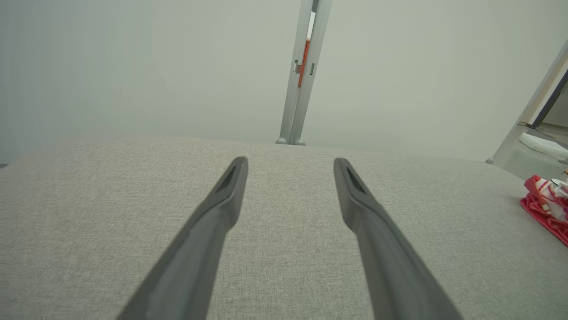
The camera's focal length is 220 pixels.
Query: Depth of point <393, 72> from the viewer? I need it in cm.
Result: 71.2 centimeters.
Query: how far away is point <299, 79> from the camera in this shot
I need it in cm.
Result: 68.5 centimeters.
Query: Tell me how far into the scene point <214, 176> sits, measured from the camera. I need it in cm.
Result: 31.2 centimeters.
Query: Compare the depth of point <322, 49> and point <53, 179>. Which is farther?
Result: Point <322, 49>.
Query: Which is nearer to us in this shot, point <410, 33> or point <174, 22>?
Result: Point <174, 22>.
